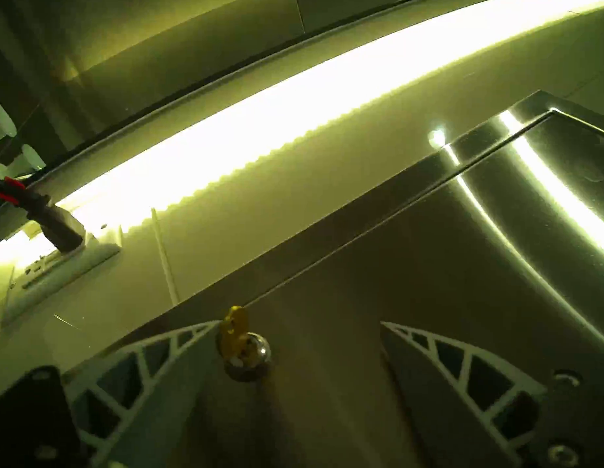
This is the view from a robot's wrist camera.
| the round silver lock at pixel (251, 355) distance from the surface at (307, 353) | 2.5 centimetres |
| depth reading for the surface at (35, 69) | 74.2 centimetres |
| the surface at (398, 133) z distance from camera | 23.9 centimetres |
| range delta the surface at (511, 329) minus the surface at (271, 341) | -2.5 centimetres |
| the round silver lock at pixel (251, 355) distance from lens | 13.7 centimetres |
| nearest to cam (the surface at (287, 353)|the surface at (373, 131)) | The surface at (287, 353) |
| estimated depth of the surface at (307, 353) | 13.3 centimetres |
